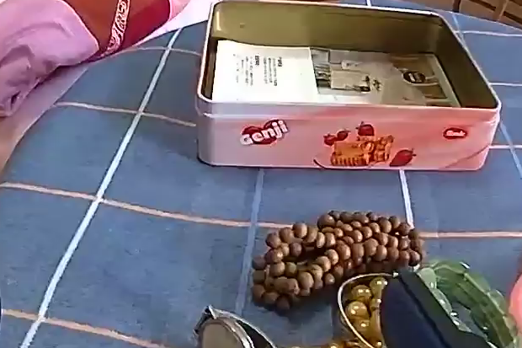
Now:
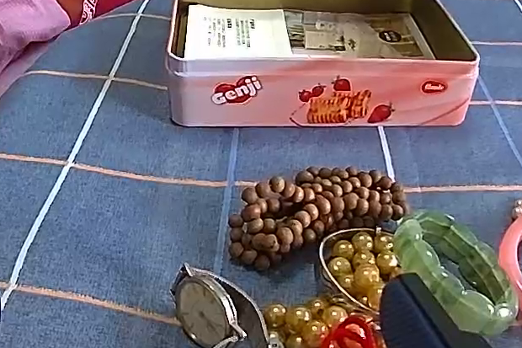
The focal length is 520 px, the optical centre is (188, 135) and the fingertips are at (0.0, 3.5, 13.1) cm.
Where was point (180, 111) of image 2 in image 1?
[208, 151]
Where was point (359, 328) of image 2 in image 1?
out of view
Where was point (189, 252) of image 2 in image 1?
[213, 292]
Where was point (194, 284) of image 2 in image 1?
[216, 325]
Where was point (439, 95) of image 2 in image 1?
[460, 141]
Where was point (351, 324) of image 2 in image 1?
out of view
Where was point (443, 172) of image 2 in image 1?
[461, 217]
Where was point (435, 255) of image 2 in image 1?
[448, 302]
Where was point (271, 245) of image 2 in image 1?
[292, 289]
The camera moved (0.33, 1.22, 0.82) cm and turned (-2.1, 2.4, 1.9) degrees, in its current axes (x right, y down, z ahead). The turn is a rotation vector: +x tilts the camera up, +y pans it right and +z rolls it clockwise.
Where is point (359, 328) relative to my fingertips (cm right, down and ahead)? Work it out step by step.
In image 1: out of view, so can't triangulate
Depth ≈ 17.9 cm
Right of the camera ≈ 6.4 cm
Down from the camera ≈ 7.3 cm
Offset = (right, down, depth) - fingertips = (6.4, 7.3, 17.9) - (0.0, 3.5, 13.1) = (6.4, 3.8, 4.8) cm
Would closing now pinch that exact spot? no
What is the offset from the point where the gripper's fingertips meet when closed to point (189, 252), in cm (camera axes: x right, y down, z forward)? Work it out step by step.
In image 1: (213, 292)
Lens distortion: too large to triangulate
Depth ≈ 24.3 cm
Right of the camera = (x - centre x) × depth / focal length = (189 - 188) × 24.3 / 520 = 0.0 cm
Down from the camera = (y - centre y) × depth / focal length = (252 - 135) × 24.3 / 520 = 5.5 cm
Offset = (right, down, depth) - fingertips = (0.0, 5.5, 24.3) - (0.0, 3.5, 13.1) = (0.0, 2.0, 11.2) cm
Would closing now pinch that exact spot? no
